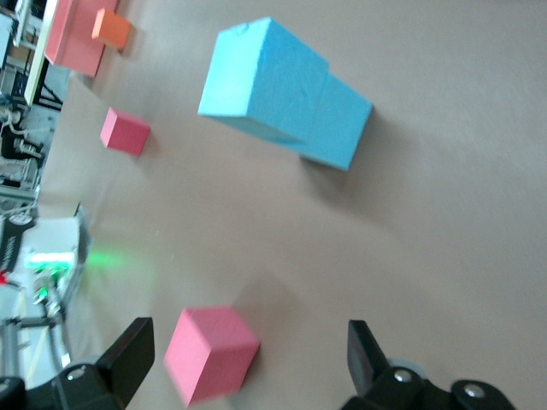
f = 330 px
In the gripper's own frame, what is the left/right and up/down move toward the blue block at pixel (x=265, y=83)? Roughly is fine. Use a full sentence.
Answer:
Aligning the claw with the blue block at pixel (x=265, y=83) in gripper coordinates takes 0.01 m right and 0.13 m up.
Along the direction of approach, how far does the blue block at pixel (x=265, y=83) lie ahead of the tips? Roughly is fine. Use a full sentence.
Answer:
The remaining forward travel before the fingers are even with the blue block at pixel (x=265, y=83) is 0.05 m.
